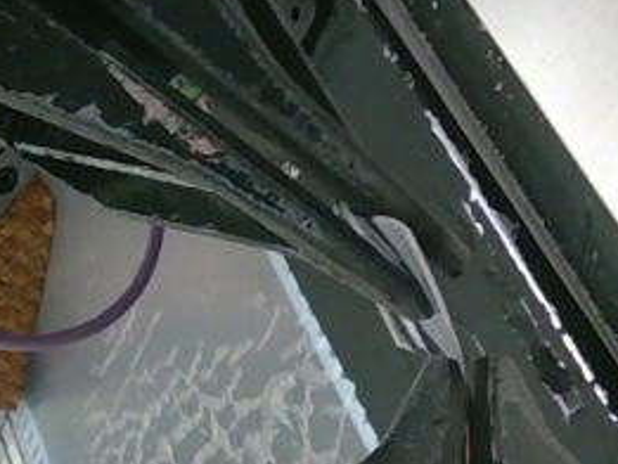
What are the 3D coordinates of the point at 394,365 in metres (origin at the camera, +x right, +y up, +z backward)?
(0.035, -0.053, -0.407)

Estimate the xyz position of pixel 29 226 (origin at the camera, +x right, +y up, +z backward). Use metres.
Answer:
(-0.164, 0.003, -0.656)

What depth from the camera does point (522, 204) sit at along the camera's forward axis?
347 mm

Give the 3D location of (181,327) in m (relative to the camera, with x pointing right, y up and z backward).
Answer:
(-0.064, -0.051, -0.556)

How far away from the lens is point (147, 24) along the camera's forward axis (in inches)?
6.16

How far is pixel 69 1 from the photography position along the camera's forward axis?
15.5 centimetres

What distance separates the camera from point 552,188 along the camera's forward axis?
1.096 feet

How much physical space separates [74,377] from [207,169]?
21.70 inches

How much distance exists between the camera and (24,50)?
0.153 m

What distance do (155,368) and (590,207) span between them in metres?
0.327

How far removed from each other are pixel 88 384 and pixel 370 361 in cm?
29.9

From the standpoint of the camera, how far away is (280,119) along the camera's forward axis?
0.523 ft

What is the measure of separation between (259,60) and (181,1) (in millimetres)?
14

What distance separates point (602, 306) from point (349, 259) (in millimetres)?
183

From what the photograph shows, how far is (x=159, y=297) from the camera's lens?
57.3 cm

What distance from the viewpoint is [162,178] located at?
0.647 ft

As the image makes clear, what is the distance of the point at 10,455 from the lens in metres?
0.811

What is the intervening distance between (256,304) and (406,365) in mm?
110
